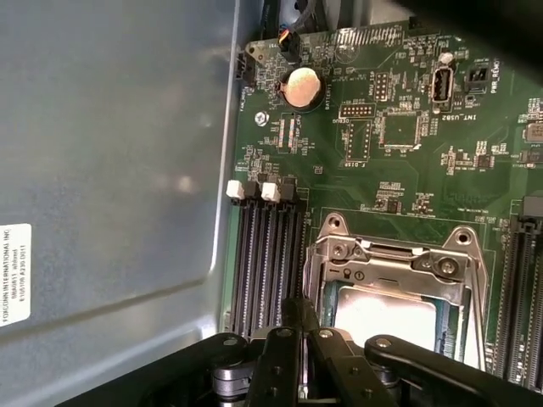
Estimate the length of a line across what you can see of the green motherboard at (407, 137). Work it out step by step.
True size: about 9.5 cm
Edges: (350, 231), (467, 40)
Size in pixels = sqrt((467 - 350)^2 + (231 - 40)^2) = 224 px
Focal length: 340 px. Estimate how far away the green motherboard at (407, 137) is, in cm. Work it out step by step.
Depth = focal length * true size / size in pixels = 340 * 9.5 / 224 = 14.4 cm
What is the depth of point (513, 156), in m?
0.13
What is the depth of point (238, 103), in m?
0.19
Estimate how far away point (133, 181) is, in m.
0.13
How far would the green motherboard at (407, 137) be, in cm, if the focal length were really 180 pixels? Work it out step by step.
Depth = focal length * true size / size in pixels = 180 * 9.5 / 224 = 7.6 cm
